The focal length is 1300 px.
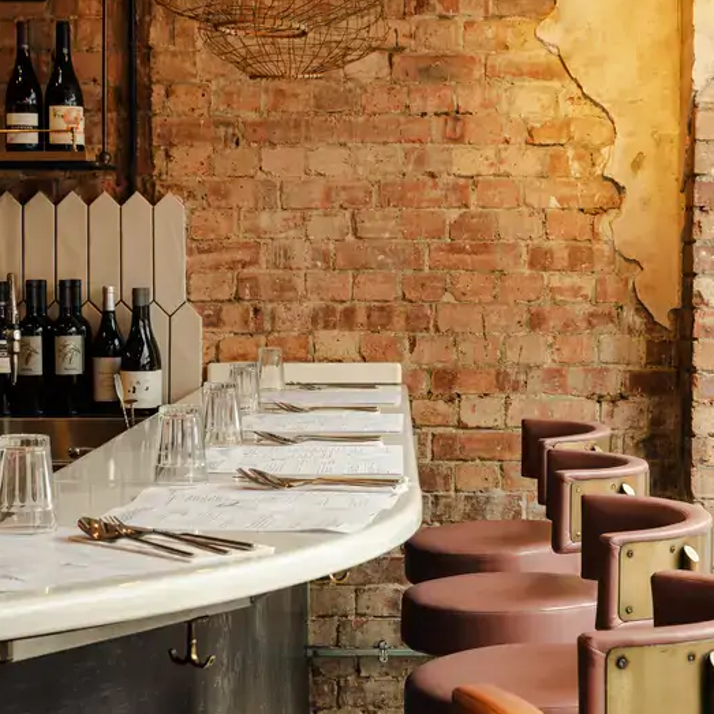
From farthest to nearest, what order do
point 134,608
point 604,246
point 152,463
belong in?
point 604,246
point 152,463
point 134,608

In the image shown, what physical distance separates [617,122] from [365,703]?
183 cm

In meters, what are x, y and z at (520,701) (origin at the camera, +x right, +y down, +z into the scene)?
(0.13, 0.28, 1.03)

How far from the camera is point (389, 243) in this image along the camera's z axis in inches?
148

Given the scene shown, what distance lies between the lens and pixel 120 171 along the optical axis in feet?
12.6

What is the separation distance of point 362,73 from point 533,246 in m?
0.69

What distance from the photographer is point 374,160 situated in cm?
375

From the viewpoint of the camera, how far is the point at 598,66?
147 inches

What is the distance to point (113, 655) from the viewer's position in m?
1.48

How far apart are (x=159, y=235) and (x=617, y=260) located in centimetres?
132

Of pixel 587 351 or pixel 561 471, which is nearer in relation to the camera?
pixel 561 471

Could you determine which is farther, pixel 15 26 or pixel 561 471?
pixel 15 26

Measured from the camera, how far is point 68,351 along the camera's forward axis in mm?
3678

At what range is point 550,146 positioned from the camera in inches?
147

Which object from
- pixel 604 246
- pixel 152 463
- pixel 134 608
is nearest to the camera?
pixel 134 608

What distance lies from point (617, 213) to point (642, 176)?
0.13 metres

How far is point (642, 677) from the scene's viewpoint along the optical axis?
4.28 ft

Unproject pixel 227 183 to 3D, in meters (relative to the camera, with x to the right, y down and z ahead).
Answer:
(-0.37, -0.50, 3.76)

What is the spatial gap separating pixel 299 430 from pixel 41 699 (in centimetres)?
127

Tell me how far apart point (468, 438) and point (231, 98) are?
118cm

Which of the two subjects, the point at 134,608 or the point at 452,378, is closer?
the point at 134,608

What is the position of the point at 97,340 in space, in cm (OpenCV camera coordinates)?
(-75, -5, 379)

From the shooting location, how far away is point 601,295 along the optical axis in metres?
3.73
